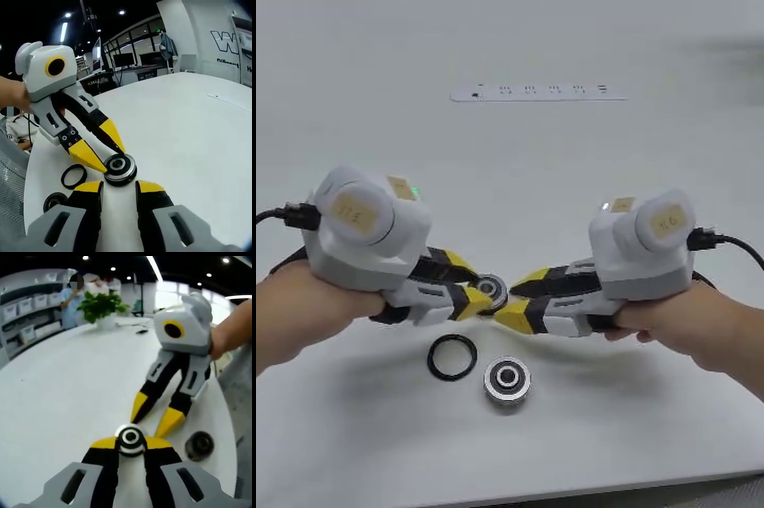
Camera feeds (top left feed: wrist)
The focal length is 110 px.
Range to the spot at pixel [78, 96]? 0.144 meters from the camera.
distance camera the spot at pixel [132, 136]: Looks like 0.200 meters.
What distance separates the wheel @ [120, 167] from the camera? Close to 0.123 meters.
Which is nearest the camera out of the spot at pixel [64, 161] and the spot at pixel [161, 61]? Closer: the spot at pixel [64, 161]
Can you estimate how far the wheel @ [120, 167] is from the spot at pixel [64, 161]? About 0.116 meters apart.
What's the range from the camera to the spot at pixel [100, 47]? It's roughly 0.559 meters from the lens.
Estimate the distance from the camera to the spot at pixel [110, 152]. About 0.175 meters from the camera.
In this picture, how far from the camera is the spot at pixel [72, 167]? 0.155 meters, roughly.
